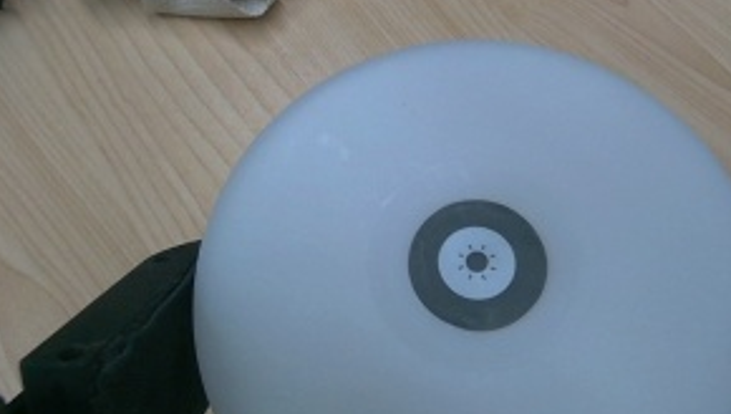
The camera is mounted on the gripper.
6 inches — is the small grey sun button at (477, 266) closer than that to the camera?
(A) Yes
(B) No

(A) Yes

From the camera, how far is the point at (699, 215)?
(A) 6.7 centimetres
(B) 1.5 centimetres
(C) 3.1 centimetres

(A) 6.7 centimetres

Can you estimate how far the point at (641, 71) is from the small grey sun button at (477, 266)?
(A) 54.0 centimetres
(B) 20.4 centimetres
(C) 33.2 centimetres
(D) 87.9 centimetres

(B) 20.4 centimetres

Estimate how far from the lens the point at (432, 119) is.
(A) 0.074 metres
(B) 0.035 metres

(A) 0.074 metres

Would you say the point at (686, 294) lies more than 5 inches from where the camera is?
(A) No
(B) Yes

(A) No

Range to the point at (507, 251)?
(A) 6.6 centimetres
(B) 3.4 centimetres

(A) 6.6 centimetres

